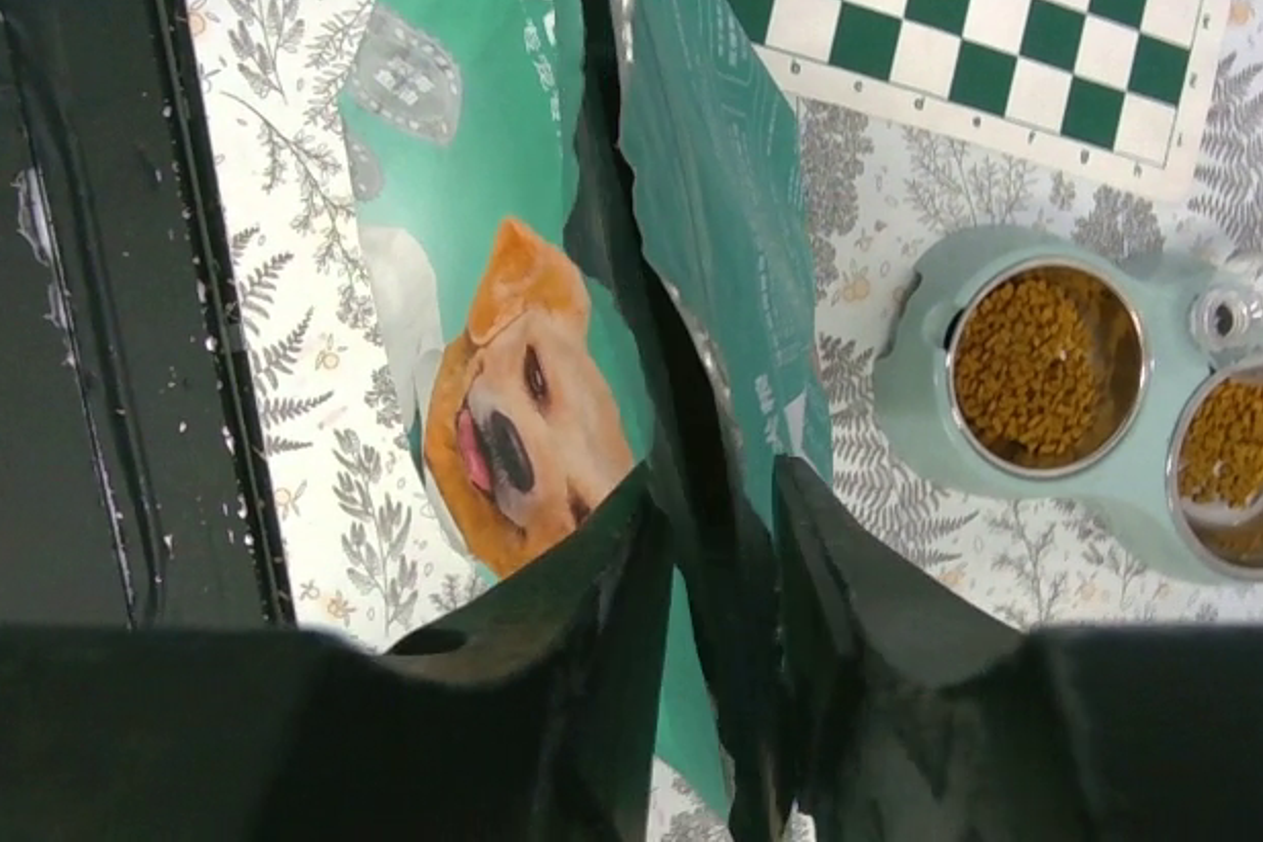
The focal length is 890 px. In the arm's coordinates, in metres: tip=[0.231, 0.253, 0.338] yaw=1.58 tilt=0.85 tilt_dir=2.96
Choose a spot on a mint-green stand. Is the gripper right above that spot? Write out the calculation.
Mint-green stand: at (975, 257)
Spot straight below the gripper: (722, 469)
Offset right in the image ≈ 0.200 m
Offset up in the image ≈ 0.058 m
Image right, in the arm's axes = (cos(yaw), sin(yaw)) = (cos(1.58), sin(1.58)) = (-0.009, 1.000)
Image up, in the arm's axes = (-sin(yaw), cos(yaw)) = (-1.000, -0.009)
Move = offset right × image right + offset up × image up = 0.200 × (-0.009, 1.000) + 0.058 × (-1.000, -0.009) = (-0.060, 0.199) m
Goal = tip + move = (0.231, 0.253) + (-0.060, 0.199) = (0.171, 0.452) m
Length of the move = √((-0.060)² + 0.199²) = 0.208 m
Lined up (within 0.02 m)? 0.208 ≥ 0.02, so no
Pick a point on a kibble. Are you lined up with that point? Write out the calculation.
Kibble: at (1028, 382)
Spot straight below the gripper: (722, 469)
Offset right in the image ≈ 0.238 m
Offset up in the image ≈ -0.011 m, after correcting for the viewing angle (in raw pixels, the point is above the landing spot)
Image right, in the arm's axes = (cos(yaw), sin(yaw)) = (cos(1.58), sin(1.58)) = (-0.009, 1.000)
Image up, in the arm's axes = (-sin(yaw), cos(yaw)) = (-1.000, -0.009)
Move = offset right × image right + offset up × image up = 0.238 × (-0.009, 1.000) + (-0.011) × (-1.000, -0.009) = (0.009, 0.238) m
Goal = tip + move = (0.231, 0.253) + (0.009, 0.238) = (0.240, 0.491) m
Length of the move = √(0.009² + 0.238²) = 0.238 m
Lined up (within 0.02 m)? 0.238 ≥ 0.02, so no
